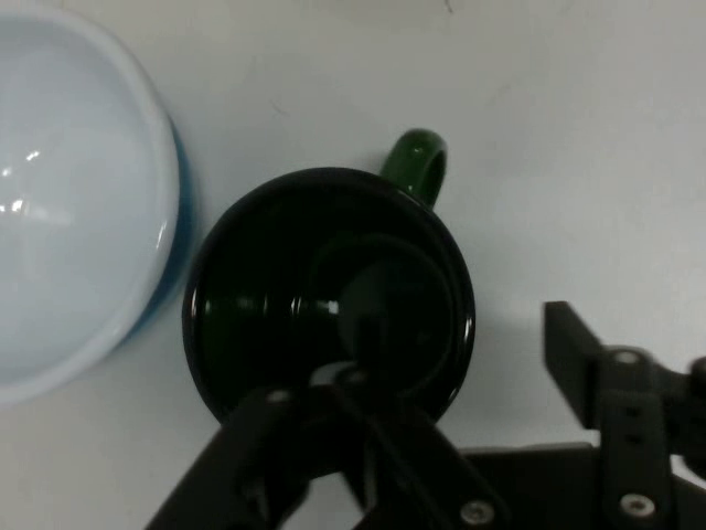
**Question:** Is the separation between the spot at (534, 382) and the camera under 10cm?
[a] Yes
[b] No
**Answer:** b

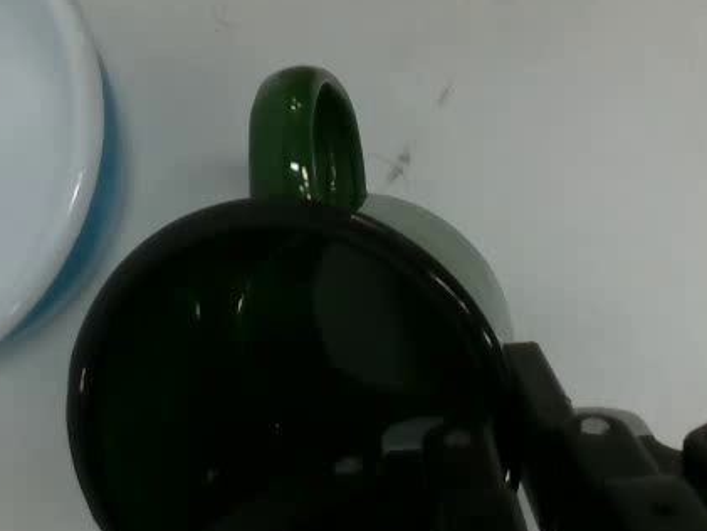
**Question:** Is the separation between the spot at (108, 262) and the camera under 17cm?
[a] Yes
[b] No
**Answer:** b

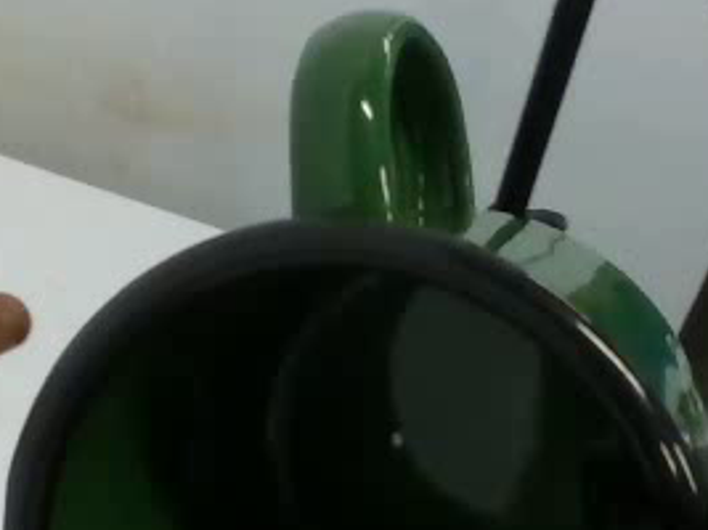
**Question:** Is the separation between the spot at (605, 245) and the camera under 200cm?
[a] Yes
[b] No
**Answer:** a

